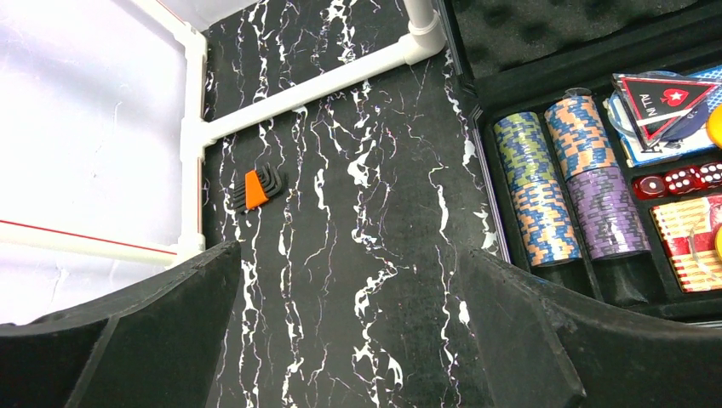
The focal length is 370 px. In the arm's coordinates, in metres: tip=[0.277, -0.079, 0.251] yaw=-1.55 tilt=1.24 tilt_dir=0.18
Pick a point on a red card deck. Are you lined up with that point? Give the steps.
Red card deck: pixel (688, 218)
Where the gripper would land if lowered vertically: (450, 298)
Error right in the picture ≈ 0.184 m
Error up in the picture ≈ 0.047 m
Picture right, in the arm's axes = (cos(yaw), sin(yaw)) = (cos(-1.55), sin(-1.55)) = (0.021, -1.000)
Picture up, in the arm's axes = (-sin(yaw), cos(yaw)) = (1.000, 0.021)
Move = error right × picture right + error up × picture up = 0.184 × (0.021, -1.000) + 0.047 × (1.000, 0.021) = (0.051, -0.183) m
Target = tip + move = (0.277, -0.079) + (0.051, -0.183) = (0.328, -0.262) m
Distance to move = √(0.051² + (-0.183)²) = 0.190 m
Lined up (within 0.02 m)? 0.190 ≥ 0.02, so no
